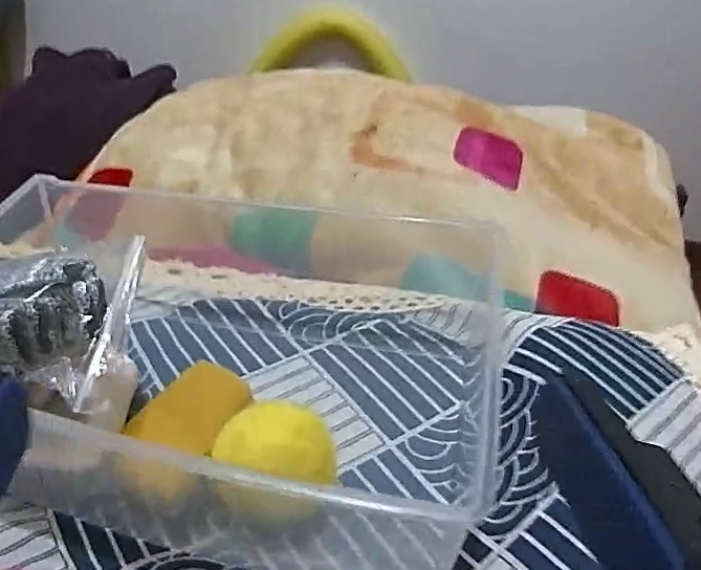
How far from the spot at pixel (608, 533) is the point near (190, 403)? [m] Number only.
0.198
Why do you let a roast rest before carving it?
Resting lets the juices settle so less runs out when you cut it.
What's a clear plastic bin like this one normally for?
It's for storing or carrying small items while keeping them visible.
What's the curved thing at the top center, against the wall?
a yellow, padded-looking arch
In this picture, how far from the camera is the point near (190, 403)? [m] Number only.
0.258
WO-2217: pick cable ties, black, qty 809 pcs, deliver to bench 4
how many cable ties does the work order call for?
809 pcs
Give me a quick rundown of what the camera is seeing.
A clear plastic bin sits on a blue and white patterned cloth, with a yellow ball, an orange-brown block-like item and something grey in clear plastic wrapping inside it. Behind it is a cream cover with colored patches, with a yellow curved object and a dark bundle further back. Dark blue gripper parts show at the lower edges.
